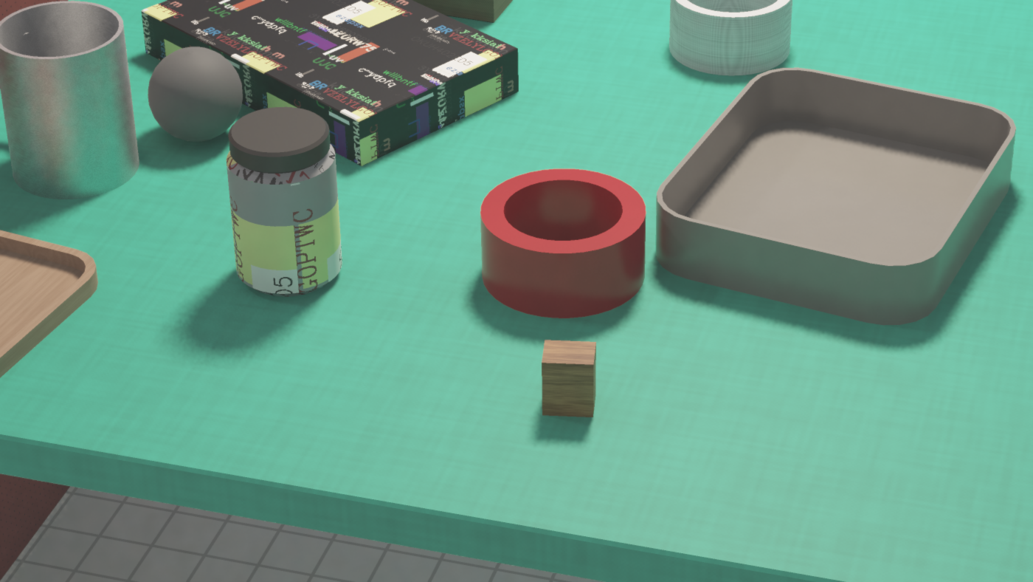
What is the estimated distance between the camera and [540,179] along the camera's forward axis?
5.131 feet

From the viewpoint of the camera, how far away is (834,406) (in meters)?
1.429

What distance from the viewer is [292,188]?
1.491 metres

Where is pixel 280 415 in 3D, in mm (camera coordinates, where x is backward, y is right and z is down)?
(-1430, -140, 74)

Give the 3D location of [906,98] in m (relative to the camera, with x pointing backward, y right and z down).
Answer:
(-1.671, 0.271, -0.134)

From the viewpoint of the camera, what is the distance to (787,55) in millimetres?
1808

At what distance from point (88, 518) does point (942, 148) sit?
118.8 centimetres

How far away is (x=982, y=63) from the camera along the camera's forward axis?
1.795m

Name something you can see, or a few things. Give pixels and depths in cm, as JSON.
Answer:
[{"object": "mug", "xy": [67, 100], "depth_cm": 160.6}]

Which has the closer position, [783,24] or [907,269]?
[907,269]

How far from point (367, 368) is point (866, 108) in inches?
17.27

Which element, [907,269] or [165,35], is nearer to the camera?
[907,269]

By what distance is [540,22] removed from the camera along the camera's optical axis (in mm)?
1864

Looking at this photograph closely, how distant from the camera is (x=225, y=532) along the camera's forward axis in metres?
2.510

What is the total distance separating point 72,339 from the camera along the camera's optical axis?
150.2 cm

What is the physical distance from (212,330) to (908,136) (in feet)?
1.694

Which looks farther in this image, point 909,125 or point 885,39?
point 885,39

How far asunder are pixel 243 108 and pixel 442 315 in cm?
31.6
